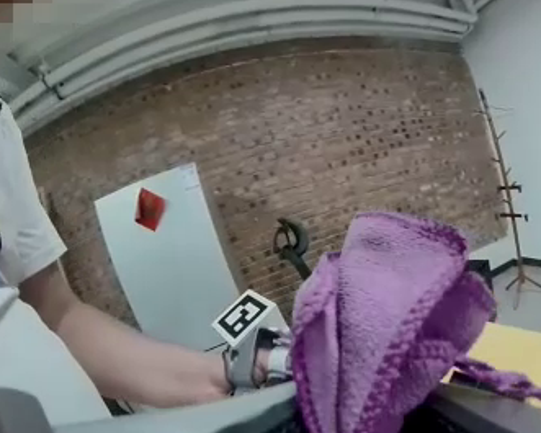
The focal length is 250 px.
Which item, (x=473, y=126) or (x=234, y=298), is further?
(x=473, y=126)

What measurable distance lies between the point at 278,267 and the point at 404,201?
1.116 meters

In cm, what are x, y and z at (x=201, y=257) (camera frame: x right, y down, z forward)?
(-31.4, 17.6, 117.3)

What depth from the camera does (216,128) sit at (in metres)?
1.814

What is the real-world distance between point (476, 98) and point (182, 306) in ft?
9.797

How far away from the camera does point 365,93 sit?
6.027 feet

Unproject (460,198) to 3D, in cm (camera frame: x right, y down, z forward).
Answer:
(164.9, -23.1, 178.4)

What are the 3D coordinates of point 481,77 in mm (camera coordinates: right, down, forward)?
(1872, -1513, 1734)

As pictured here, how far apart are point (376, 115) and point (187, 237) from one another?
1624mm

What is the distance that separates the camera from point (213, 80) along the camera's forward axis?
1.839m

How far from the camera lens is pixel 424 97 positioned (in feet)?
6.051

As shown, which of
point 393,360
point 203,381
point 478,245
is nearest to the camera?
point 393,360

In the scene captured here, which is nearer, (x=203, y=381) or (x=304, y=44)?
(x=203, y=381)

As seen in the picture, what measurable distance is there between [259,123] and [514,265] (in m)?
2.694

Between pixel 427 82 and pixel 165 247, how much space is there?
2.368 m

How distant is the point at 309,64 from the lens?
185.0 cm

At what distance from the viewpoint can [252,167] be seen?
179.8 centimetres

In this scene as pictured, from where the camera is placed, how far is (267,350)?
225mm

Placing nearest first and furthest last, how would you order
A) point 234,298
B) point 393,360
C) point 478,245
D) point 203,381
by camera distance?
point 393,360, point 203,381, point 234,298, point 478,245

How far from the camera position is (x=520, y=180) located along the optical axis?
1503 mm

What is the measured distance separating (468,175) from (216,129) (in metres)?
2.145

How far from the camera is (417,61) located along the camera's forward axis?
6.135ft

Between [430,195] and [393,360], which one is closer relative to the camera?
[393,360]
